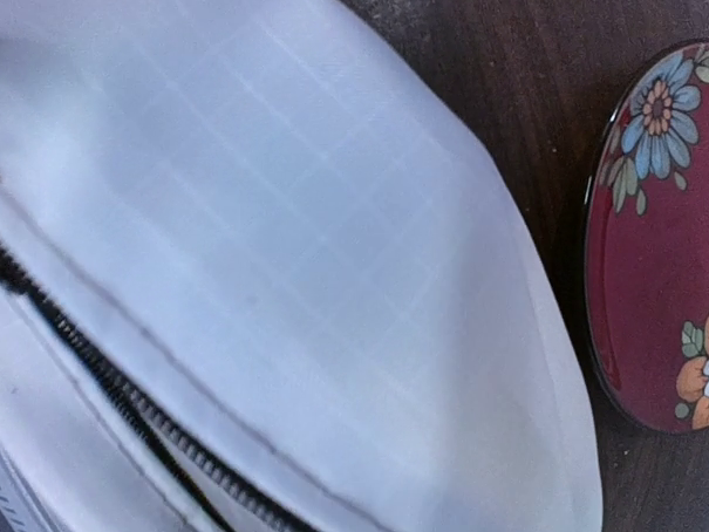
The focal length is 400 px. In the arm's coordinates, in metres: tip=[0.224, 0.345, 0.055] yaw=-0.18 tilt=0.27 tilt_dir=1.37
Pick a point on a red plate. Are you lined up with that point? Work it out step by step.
Red plate: at (663, 236)
Where the gripper would land: (376, 394)
Offset right in the image ≈ 0.107 m
Offset up in the image ≈ 0.057 m
Image right, in the arm's axes = (cos(yaw), sin(yaw)) = (cos(-0.18), sin(-0.18)) = (0.984, -0.179)
Image up, in the arm's axes = (-sin(yaw), cos(yaw)) = (0.179, 0.984)
Move = offset right × image right + offset up × image up = 0.107 × (0.984, -0.179) + 0.057 × (0.179, 0.984) = (0.115, 0.037) m
New position = tip + move = (0.224, 0.345) + (0.115, 0.037) = (0.339, 0.382) m
Distance to move = √(0.115² + 0.037²) = 0.121 m
Lined up (within 0.02 m)? 0.121 ≥ 0.02, so no
